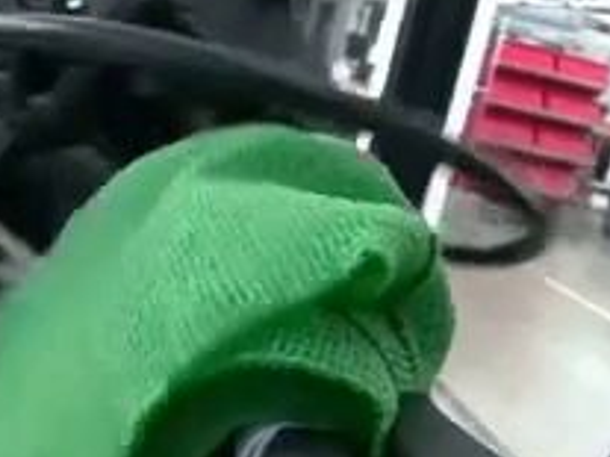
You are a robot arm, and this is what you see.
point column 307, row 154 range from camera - 123 mm
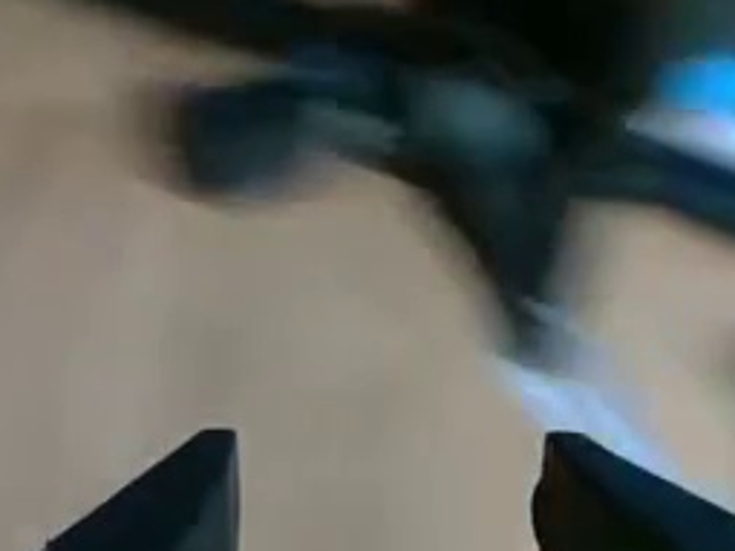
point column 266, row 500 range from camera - 351 mm
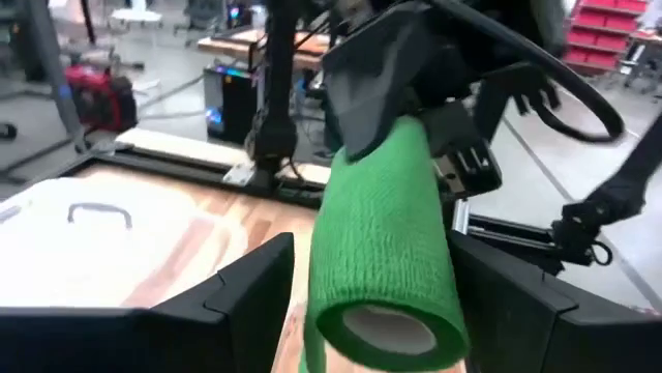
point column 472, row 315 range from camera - 85 mm
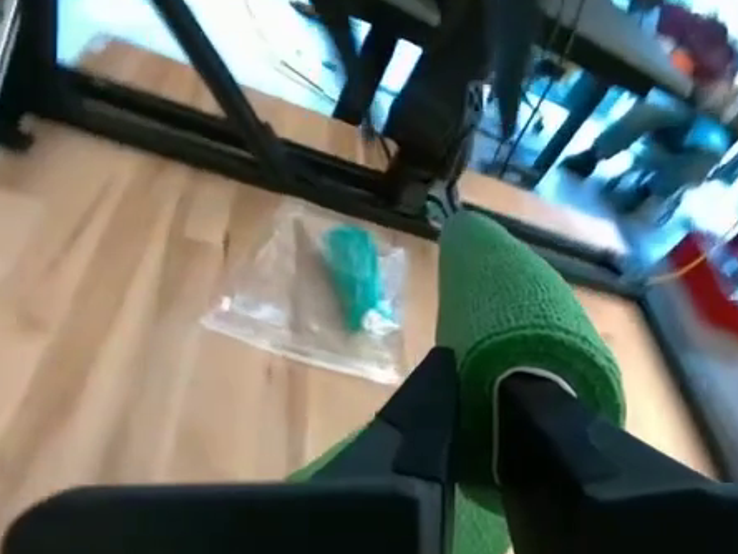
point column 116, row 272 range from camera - 428 mm
